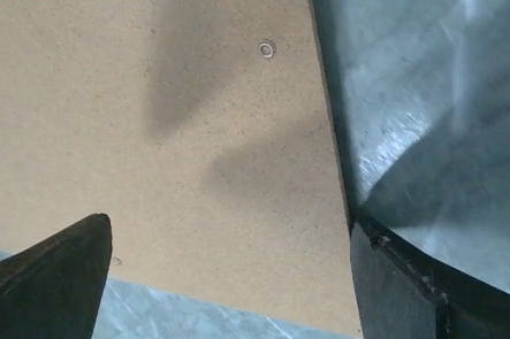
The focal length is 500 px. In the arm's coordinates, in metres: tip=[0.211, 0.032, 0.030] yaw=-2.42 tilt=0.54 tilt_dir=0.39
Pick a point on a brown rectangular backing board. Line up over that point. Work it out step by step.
Brown rectangular backing board: at (10, 32)
Going straight down, the gripper lands at: (256, 191)
Error right in the picture: about -0.094 m
Error up in the picture: about 0.034 m
Picture right, in the arm's axes = (cos(yaw), sin(yaw)) = (cos(-2.42), sin(-2.42)) = (-0.751, -0.661)
Picture up, in the arm's axes = (-sin(yaw), cos(yaw)) = (0.661, -0.751)
Move = error right * picture right + error up * picture up = -0.094 * (-0.751, -0.661) + 0.034 * (0.661, -0.751) = (0.093, 0.037) m
Goal = tip + move = (0.211, 0.032) + (0.093, 0.037) = (0.304, 0.069) m
Distance to move = sqrt(0.093^2 + 0.037^2) = 0.100 m
Lined up before moving (within 0.02 m)? 0.100 >= 0.02, so no
